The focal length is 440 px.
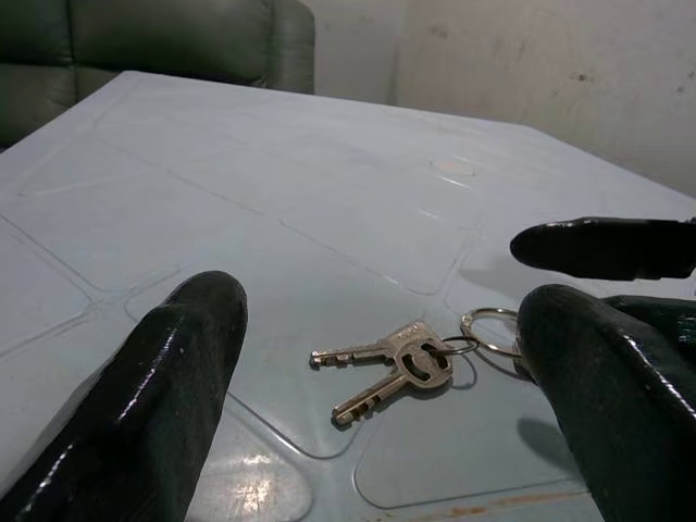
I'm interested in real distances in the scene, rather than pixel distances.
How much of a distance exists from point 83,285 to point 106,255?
0.093 feet

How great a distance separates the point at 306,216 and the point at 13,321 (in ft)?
0.558

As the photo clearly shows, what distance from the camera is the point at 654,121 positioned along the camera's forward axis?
82.1 centimetres

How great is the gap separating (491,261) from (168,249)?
0.623 ft

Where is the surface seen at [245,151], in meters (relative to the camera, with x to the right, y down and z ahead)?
(-0.101, -0.097, 0.406)

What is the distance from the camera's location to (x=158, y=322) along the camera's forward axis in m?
0.072

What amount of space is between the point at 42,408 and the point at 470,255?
0.760 ft

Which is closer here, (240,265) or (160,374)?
(160,374)

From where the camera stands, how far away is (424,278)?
24.3 cm

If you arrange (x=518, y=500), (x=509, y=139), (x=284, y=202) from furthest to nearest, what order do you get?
(x=509, y=139)
(x=284, y=202)
(x=518, y=500)

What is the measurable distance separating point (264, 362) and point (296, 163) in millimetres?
267

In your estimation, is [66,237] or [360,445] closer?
[360,445]

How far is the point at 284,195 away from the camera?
32.1 cm

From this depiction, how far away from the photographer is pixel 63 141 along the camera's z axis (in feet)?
1.131

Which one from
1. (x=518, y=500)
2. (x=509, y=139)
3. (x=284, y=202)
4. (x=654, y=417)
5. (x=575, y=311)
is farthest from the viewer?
(x=509, y=139)

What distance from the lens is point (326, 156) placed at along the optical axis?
43.8 centimetres

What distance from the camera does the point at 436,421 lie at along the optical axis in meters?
0.150

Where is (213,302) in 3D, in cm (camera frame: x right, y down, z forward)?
(-2.8, 0.9, 8.6)

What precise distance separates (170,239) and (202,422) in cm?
17.6

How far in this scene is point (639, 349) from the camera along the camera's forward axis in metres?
0.067

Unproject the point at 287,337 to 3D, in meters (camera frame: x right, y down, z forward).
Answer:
(-0.027, 0.032, 0.176)

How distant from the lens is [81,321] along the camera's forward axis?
16.3 centimetres

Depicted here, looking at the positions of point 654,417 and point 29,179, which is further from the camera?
point 29,179
